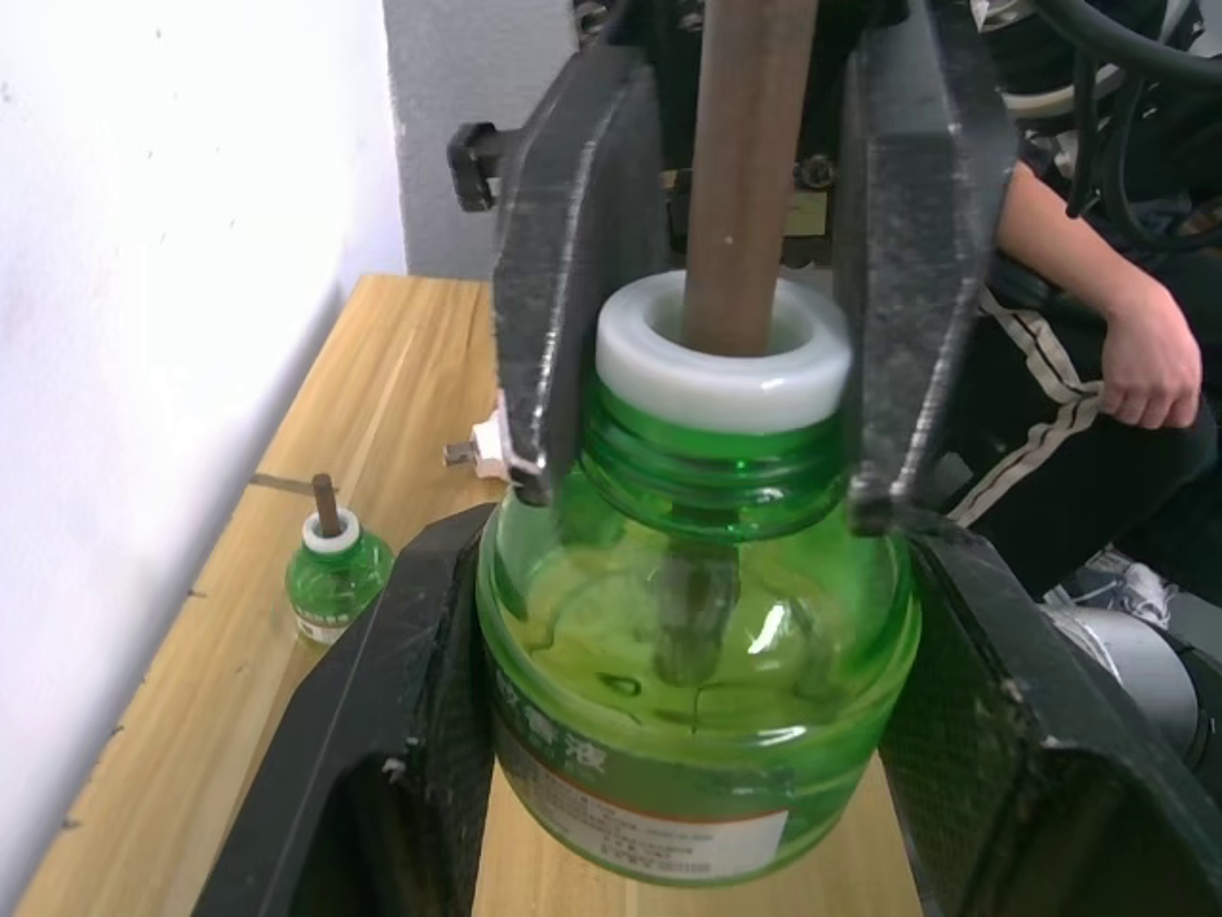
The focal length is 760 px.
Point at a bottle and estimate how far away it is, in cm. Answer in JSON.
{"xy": [701, 648], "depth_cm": 6.7}
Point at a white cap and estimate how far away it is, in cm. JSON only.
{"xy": [787, 390], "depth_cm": 5.8}
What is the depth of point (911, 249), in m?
0.06
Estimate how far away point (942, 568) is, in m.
0.07
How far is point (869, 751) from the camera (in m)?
0.07
